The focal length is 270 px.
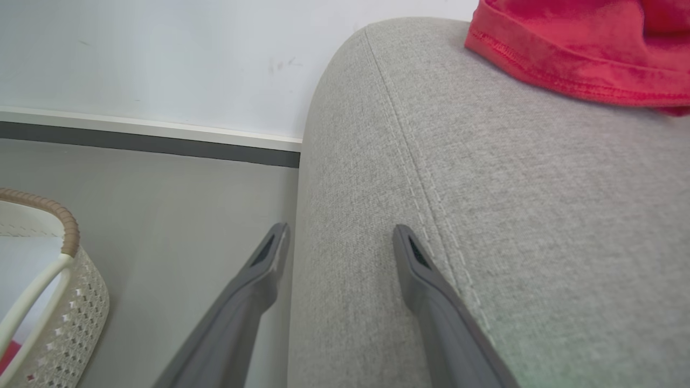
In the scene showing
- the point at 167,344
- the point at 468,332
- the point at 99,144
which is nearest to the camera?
the point at 468,332

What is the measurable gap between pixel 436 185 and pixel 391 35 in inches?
6.49

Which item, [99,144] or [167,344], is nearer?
[167,344]

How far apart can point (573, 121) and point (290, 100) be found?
42.8 centimetres

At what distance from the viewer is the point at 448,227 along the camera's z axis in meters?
0.09

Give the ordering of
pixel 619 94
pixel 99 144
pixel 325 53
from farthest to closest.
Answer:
pixel 99 144
pixel 325 53
pixel 619 94

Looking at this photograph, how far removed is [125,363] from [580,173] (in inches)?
17.41

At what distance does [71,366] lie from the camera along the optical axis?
260 mm

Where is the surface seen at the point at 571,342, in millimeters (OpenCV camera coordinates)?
(59, 33, 64)

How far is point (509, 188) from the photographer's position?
0.308 feet

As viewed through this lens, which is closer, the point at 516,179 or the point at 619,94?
the point at 516,179

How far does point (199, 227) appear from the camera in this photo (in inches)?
16.76

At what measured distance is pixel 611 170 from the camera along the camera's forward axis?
0.313 ft

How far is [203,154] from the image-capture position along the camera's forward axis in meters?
0.52

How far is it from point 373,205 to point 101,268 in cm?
43.4

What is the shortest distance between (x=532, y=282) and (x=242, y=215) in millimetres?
452

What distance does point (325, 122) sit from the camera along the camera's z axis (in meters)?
0.20

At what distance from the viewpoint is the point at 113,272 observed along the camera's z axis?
1.161 feet

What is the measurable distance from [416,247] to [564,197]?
0.06 meters

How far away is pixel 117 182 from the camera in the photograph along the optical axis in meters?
0.44

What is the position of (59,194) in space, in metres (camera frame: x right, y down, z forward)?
(-0.454, -0.033, 0.394)

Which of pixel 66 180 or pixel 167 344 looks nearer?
pixel 167 344

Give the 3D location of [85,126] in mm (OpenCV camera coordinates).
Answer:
(-461, -159, 445)
